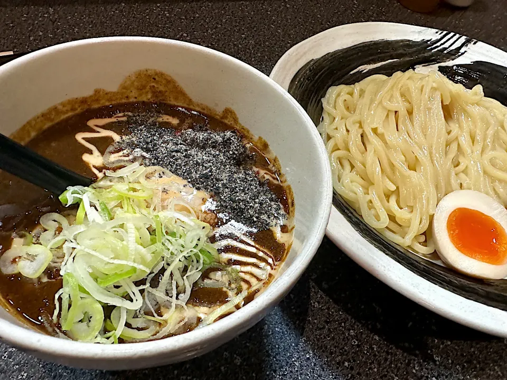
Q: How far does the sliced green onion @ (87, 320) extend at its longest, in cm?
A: 1.8 cm
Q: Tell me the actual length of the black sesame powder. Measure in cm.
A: 9.9 cm
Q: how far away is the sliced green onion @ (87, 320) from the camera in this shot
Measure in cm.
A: 26.3 cm
